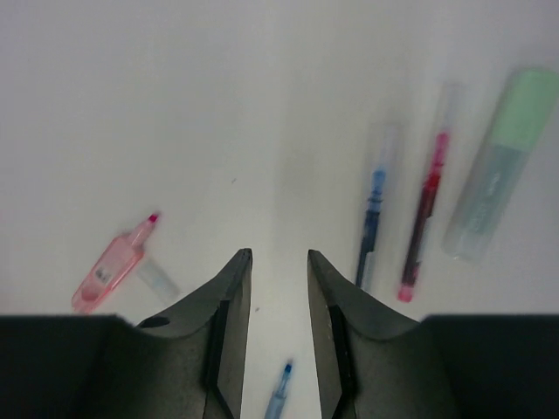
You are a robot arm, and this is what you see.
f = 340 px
<question>To put the pink highlighter near [123, 253] on the opposite side of the light blue pen near [278, 399] in the camera's view, should it be moved right or left?
[a] left
[b] right</question>
<answer>[b]</answer>
<question>Which way, right or left in the camera's view, would the light blue pen near [278, 399] move if kicked on the side turned toward the pink cap near [406, 291]?
[a] right
[b] left</question>
<answer>[b]</answer>
<question>If a vertical crop line were drawn between the pink highlighter near [123, 253] and the pink cap near [406, 291], which side, left or right, should you keep to retain the pink highlighter near [123, 253]?
[a] left
[b] right</question>
<answer>[a]</answer>
